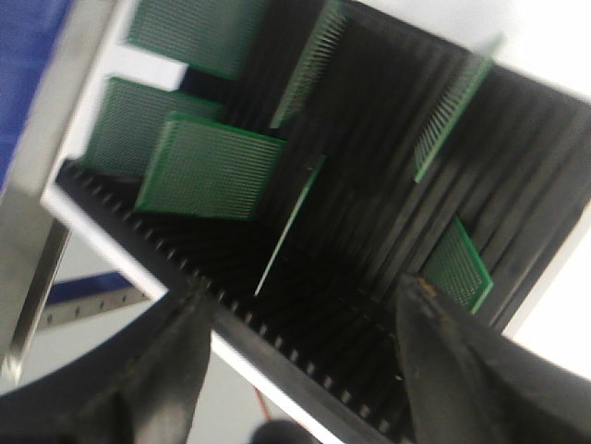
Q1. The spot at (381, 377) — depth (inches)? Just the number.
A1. 8.5

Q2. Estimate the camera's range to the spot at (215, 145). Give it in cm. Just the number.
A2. 25.6

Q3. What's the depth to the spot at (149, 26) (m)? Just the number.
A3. 0.248

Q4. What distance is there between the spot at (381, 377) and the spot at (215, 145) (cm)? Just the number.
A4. 14.9

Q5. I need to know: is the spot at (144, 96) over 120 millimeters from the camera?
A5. yep

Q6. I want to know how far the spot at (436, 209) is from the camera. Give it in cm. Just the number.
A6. 23.8

